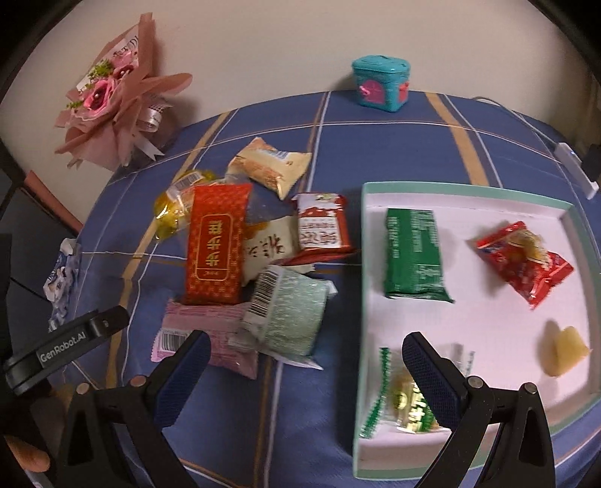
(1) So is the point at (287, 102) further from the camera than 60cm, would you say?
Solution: nope
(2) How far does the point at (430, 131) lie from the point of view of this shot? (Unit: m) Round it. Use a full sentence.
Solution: The depth of the point at (430, 131) is 0.25m.
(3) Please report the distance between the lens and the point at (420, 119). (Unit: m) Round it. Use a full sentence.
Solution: The depth of the point at (420, 119) is 0.27m.
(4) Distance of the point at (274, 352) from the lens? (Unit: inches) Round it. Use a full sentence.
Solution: The point at (274, 352) sits 6in from the camera.
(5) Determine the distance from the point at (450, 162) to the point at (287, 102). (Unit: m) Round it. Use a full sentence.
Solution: The segment joining the point at (450, 162) and the point at (287, 102) has a length of 0.32m.
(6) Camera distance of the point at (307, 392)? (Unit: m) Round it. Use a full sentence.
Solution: Along the camera's viewing axis, the point at (307, 392) is 0.15m out.
